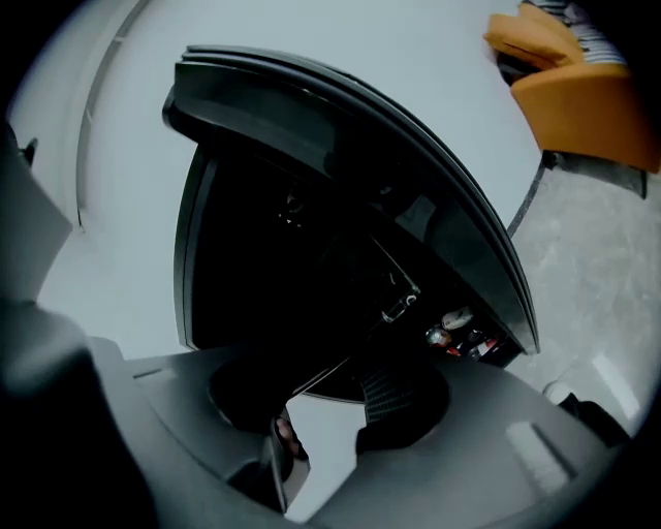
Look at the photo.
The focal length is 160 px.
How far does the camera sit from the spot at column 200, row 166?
About 3.8 inches

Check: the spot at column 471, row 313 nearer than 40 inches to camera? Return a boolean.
True

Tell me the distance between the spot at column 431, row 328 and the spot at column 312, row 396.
About 19.2 inches

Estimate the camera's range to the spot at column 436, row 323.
About 20.4 inches

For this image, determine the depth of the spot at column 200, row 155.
About 3.5 inches

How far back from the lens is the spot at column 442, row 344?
About 18.3 inches

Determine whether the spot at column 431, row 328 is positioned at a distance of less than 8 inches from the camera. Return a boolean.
False

